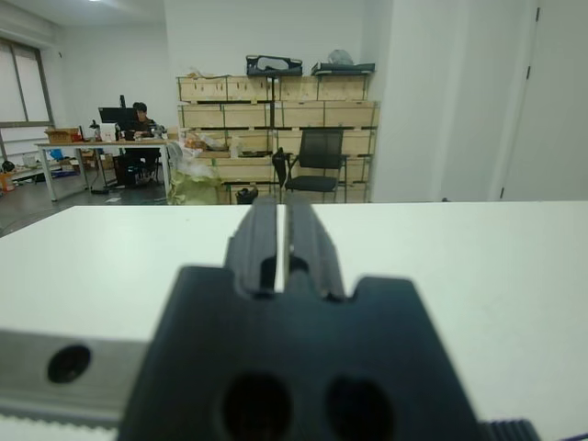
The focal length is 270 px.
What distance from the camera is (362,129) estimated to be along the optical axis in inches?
86.92

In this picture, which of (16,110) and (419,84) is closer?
(419,84)

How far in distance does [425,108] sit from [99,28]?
152.29 inches

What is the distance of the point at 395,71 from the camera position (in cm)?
193.3

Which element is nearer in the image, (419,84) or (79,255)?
(79,255)

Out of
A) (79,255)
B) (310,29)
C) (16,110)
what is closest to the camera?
(79,255)

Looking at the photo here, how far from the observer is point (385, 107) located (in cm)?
202.3

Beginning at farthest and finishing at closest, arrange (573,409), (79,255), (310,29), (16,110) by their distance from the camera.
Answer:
(16,110) → (310,29) → (79,255) → (573,409)

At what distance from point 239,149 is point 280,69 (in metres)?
0.712

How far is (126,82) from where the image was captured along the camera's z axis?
348.3 cm

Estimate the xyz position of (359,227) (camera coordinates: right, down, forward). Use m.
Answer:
(0.131, 0.009, 0.435)

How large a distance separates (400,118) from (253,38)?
1527 millimetres

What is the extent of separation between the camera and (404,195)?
225.5cm

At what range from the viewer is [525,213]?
462 millimetres

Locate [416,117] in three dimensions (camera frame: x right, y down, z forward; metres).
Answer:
(1.038, -0.786, 2.031)

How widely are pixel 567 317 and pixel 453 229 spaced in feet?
0.619

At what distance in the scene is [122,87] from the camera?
11.517 feet

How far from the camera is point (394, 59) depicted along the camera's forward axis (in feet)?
6.247

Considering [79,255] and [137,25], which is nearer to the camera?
[79,255]

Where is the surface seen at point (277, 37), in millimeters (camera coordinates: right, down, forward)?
(-11, -1685, 2469)

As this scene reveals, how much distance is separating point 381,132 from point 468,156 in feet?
2.267

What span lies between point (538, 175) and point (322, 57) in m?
1.928

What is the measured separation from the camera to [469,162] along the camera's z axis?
210.0cm
